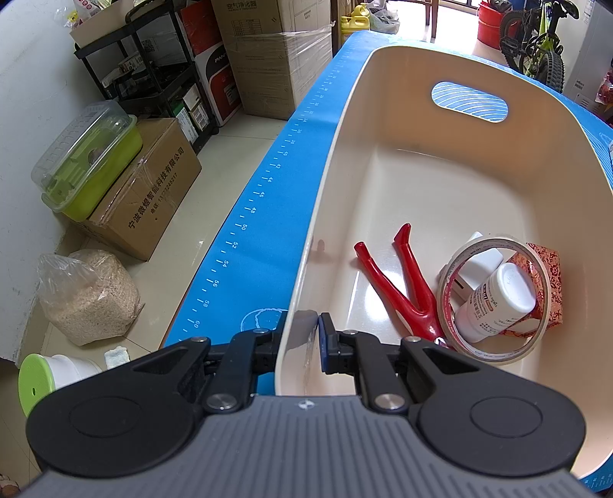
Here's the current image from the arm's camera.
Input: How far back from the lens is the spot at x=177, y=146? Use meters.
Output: 0.744
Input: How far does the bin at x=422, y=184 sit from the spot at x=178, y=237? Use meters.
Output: 0.714
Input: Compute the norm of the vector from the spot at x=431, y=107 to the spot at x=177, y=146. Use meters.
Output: 0.744
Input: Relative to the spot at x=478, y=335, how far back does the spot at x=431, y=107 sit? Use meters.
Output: 0.068
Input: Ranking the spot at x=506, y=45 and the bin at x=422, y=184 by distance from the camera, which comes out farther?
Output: spot at x=506, y=45
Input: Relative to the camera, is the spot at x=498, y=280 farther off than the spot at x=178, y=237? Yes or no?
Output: No.
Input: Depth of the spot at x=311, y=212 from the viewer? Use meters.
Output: 0.246
